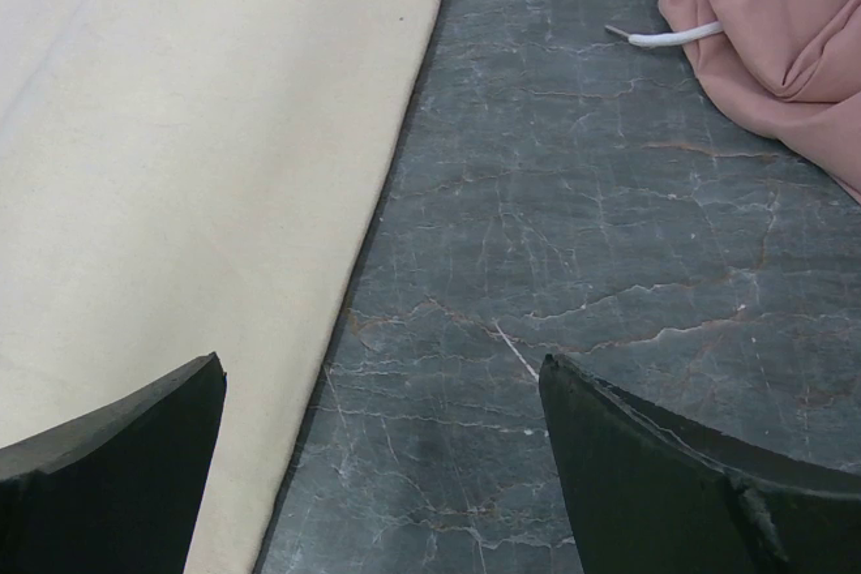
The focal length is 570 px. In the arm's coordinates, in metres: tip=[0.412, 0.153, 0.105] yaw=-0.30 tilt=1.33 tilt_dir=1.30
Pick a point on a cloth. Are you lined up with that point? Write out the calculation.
Cloth: at (821, 64)
Where the gripper would land if lowered vertically: (416, 438)
Offset right in the image ≈ 0.184 m
Offset up in the image ≈ 0.148 m
Image right, in the arm's axes = (cos(yaw), sin(yaw)) = (cos(-0.30), sin(-0.30)) = (0.955, -0.296)
Image up, in the arm's axes = (-sin(yaw), cos(yaw)) = (0.296, 0.955)
Move = offset right × image right + offset up × image up = 0.184 × (0.955, -0.296) + 0.148 × (0.296, 0.955) = (0.220, 0.087) m
New position = tip + move = (0.412, 0.153) + (0.220, 0.087) = (0.632, 0.240) m
Distance to move = √(0.220² + 0.087²) = 0.237 m
Lined up (within 0.02 m)? 0.237 ≥ 0.02, so no
